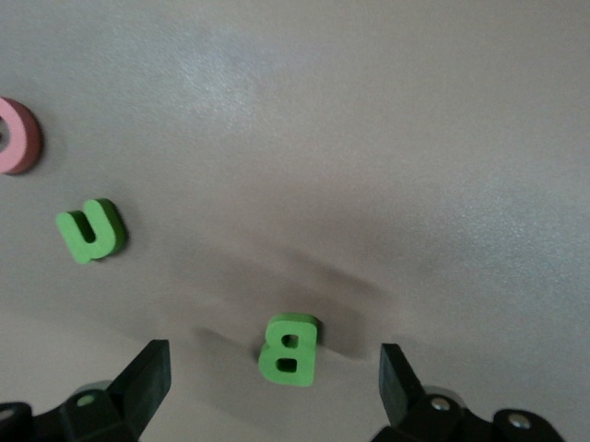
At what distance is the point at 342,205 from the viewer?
0.151m

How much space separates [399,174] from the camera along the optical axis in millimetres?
147

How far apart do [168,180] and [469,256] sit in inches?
5.25

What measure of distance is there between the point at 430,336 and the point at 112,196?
0.155 meters

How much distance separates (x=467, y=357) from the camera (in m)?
0.160

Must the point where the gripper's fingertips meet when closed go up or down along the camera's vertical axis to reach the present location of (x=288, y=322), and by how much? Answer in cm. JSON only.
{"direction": "up", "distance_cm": 2.0}

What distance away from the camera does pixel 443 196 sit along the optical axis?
0.483 ft

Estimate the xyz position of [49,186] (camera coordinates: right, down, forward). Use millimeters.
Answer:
(-112, -17, 159)

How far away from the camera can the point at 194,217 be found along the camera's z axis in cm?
15.7

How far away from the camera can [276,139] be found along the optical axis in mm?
148

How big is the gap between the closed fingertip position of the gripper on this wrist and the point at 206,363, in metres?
0.034

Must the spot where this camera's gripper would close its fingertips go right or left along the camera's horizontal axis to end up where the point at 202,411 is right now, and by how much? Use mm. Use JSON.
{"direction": "left", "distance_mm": 37}

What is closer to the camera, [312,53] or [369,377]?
[312,53]

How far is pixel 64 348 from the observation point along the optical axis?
0.572 feet

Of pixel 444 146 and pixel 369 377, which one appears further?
pixel 369 377

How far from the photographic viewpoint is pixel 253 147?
14.9 cm

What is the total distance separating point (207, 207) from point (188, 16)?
77 millimetres

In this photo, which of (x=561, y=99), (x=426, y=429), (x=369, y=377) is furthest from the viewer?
(x=369, y=377)

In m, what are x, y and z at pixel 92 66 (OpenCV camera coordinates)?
(-0.086, -0.066, 0.148)

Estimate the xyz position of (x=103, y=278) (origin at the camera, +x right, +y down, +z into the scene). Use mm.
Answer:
(-91, 25, 166)

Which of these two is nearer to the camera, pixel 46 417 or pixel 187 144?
pixel 46 417

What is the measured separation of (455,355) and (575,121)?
10.9 cm

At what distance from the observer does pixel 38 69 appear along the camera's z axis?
15.0cm

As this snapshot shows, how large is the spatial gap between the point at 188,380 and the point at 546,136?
190 mm

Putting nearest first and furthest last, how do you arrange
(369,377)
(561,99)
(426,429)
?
(426,429) → (561,99) → (369,377)

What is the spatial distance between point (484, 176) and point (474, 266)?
0.038 meters

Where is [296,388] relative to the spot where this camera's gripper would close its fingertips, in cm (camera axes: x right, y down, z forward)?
(1.0, 1.5, 0.5)
